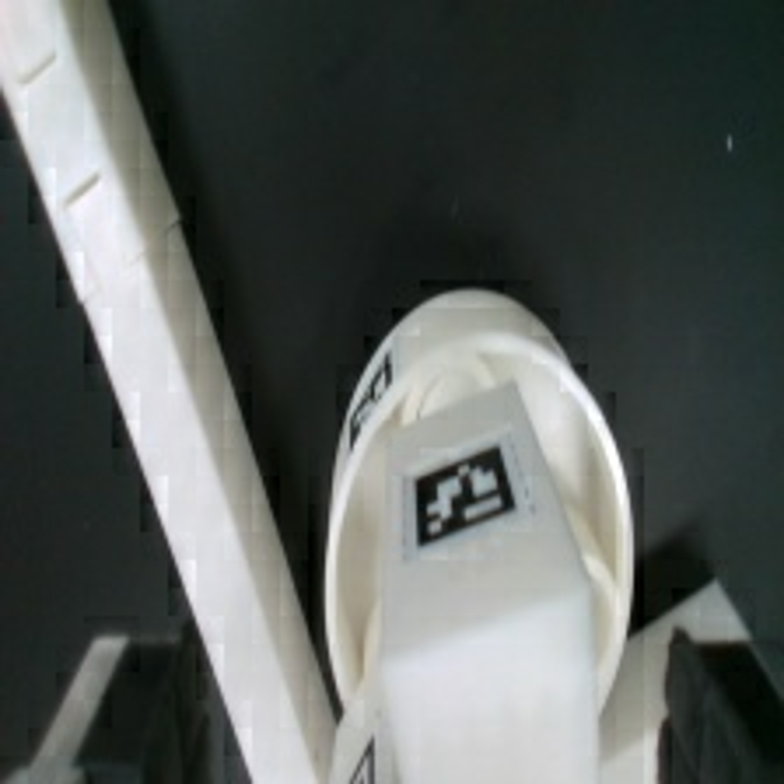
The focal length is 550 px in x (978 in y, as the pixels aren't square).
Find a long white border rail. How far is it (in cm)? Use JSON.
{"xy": [159, 351], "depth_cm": 16.3}
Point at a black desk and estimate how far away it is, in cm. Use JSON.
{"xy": [631, 176], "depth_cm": 18.9}
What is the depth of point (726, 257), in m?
0.195
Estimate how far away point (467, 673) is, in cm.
9.3
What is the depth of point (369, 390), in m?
0.187
